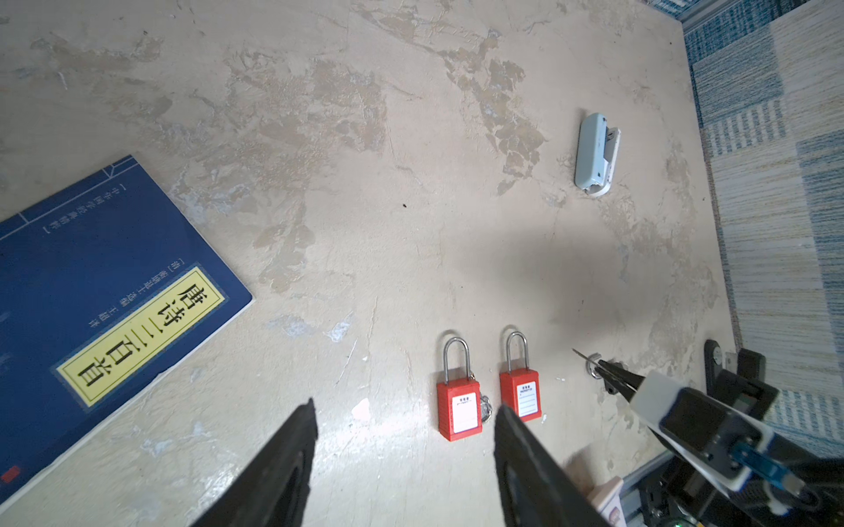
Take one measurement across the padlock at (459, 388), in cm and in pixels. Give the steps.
True size: about 4.2 cm
Endpoints: (437, 390), (479, 387)
Size in pixels = sqrt((479 - 437)^2 + (390 - 387)^2) = 42 px
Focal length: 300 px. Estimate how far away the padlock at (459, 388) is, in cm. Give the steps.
Distance from the camera = focal length * true size / size in pixels = 300 * 4.2 / 42 = 30.0 cm
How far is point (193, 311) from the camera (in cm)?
20.7
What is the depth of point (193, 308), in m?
0.21
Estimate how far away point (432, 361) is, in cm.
29.7
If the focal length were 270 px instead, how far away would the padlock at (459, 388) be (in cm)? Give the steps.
Distance from the camera = focal length * true size / size in pixels = 270 * 4.2 / 42 = 27.0 cm
